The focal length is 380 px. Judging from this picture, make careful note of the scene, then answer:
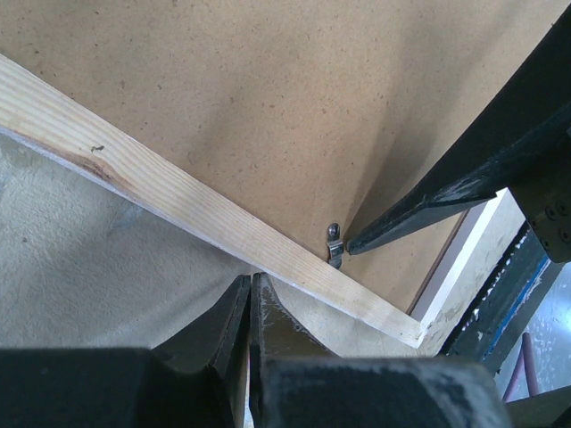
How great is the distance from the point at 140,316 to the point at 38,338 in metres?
0.032

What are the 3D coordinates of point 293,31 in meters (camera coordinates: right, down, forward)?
(0.003, -0.062, 0.131)

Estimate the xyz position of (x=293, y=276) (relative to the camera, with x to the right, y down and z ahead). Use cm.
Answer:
(0.3, 2.5, 15.4)

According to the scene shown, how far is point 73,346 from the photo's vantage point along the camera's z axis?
125mm

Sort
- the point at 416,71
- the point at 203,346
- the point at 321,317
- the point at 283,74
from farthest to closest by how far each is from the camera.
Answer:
the point at 321,317
the point at 416,71
the point at 283,74
the point at 203,346

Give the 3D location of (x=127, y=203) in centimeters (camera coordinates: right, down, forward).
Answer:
(-5.2, -0.3, 12.3)

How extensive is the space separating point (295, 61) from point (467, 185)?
0.254 ft

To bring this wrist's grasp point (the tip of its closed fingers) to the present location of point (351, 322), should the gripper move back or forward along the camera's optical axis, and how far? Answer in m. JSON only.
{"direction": "forward", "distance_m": 0.069}

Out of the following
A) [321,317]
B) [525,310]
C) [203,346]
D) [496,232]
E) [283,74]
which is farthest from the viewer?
[525,310]

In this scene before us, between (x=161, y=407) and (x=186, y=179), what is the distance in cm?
9.2

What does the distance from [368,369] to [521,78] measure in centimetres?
11.9

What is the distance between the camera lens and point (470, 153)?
0.132m

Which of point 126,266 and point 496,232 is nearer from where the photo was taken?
point 126,266

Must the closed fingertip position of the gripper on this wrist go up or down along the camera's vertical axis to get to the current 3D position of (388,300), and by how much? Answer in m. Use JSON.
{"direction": "down", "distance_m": 0.022}

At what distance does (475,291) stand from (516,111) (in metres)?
0.229

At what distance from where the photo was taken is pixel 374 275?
20.0cm

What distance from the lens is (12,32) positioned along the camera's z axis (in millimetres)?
89

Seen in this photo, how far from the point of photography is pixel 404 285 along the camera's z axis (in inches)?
8.71

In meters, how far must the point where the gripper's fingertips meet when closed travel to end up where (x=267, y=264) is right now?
0.009

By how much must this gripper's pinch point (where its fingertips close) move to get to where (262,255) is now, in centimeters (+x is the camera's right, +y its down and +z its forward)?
(0.4, -1.1, -0.4)

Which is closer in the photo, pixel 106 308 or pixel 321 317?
pixel 106 308

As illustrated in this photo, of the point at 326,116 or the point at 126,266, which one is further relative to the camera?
the point at 326,116

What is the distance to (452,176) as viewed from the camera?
13.7 cm

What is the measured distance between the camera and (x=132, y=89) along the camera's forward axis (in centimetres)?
10.7

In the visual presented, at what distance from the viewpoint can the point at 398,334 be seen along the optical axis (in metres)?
0.213

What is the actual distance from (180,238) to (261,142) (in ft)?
0.149

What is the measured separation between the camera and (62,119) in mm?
97
